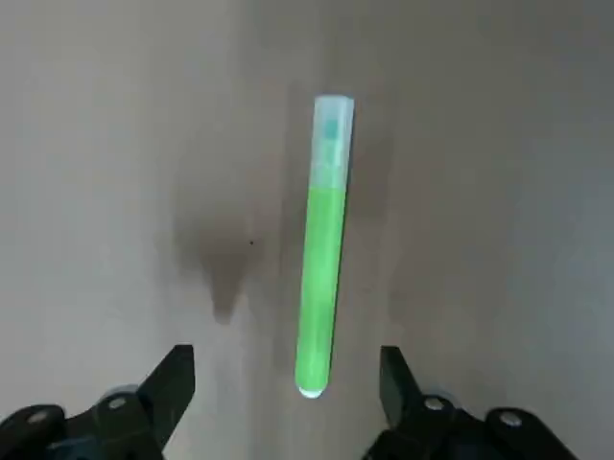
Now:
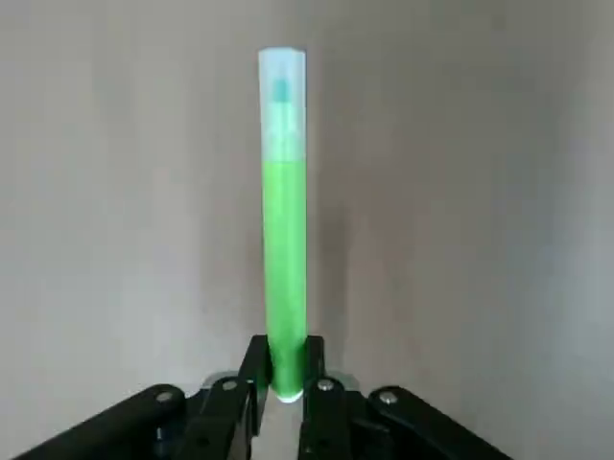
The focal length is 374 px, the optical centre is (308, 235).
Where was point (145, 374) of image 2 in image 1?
[172, 317]
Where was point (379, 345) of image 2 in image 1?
[504, 300]
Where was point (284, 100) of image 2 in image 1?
moved
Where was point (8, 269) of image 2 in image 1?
out of view
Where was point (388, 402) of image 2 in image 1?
on the gripper
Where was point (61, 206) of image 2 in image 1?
[51, 60]
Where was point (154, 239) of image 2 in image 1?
[193, 121]
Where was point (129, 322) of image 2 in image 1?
[151, 244]
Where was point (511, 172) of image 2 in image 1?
out of view
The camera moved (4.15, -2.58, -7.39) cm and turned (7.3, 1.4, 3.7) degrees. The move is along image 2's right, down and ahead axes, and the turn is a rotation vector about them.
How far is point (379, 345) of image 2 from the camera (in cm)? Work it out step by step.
Match in image 1: (504, 300)
Lens distortion: small
Corrected for the turn = (504, 300) rotated by (-7.3, -1.4, -3.7) degrees = (503, 336)
Shift in x = 503 − 379 = 124 px
Pixels from centre = 503 − 308 = 195 px
Depth = (focal length × move right − pixels from centre × move ahead) ÷ shift = (374 × 4.15 − 195 × (-7.39)) ÷ 124 = (1552.1 − (-1441.05)) ÷ 124 = 2993.15 ÷ 124 = 24.1 cm
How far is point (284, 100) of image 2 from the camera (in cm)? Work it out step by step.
Match in image 1: it moved, so can't triangulate
Depth ≈ 11.8 cm
